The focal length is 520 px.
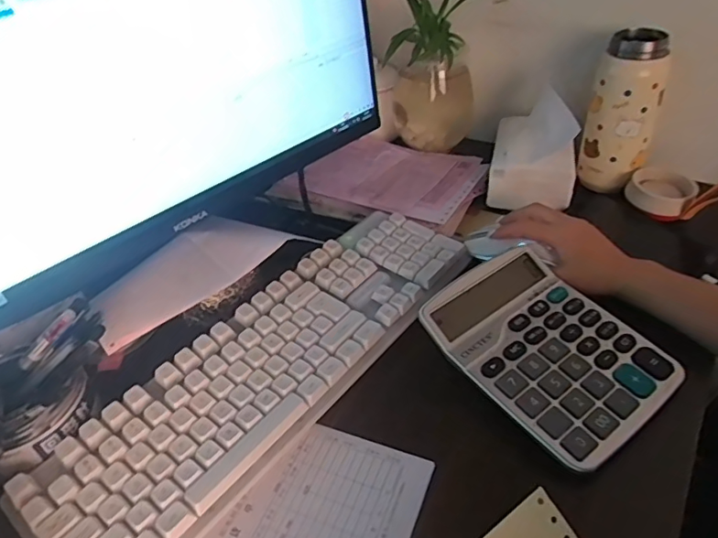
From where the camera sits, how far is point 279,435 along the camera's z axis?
1.304 feet

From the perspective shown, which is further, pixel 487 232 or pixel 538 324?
pixel 487 232

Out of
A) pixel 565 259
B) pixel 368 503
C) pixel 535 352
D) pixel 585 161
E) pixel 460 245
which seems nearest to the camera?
pixel 368 503

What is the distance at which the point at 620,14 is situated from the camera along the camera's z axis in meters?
0.595

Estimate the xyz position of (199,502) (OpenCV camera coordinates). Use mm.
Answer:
(-109, 160, 353)

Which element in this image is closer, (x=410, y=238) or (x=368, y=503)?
(x=368, y=503)

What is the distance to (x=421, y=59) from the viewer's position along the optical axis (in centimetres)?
65.6

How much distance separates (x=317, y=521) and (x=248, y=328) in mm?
173

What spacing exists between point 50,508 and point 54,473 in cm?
3.8

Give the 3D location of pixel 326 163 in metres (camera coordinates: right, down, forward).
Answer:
(-0.044, -0.145, 0.709)

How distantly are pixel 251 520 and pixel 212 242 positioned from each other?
275 mm

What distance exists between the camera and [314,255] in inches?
21.08

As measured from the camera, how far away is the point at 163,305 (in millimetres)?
455

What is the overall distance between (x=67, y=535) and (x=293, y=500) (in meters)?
0.147

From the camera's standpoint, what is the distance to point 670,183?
603mm

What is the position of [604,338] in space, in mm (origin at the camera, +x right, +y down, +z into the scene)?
(207, 59, 437)

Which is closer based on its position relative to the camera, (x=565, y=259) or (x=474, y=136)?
(x=565, y=259)

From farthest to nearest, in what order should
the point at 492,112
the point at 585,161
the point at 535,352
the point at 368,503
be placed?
the point at 492,112 → the point at 585,161 → the point at 535,352 → the point at 368,503

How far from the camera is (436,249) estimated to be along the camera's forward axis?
1.784 feet

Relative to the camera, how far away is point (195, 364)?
439 millimetres

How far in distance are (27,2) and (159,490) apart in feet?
1.135

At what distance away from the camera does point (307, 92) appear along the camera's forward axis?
56.8 cm

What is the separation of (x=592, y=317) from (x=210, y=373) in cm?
33.0
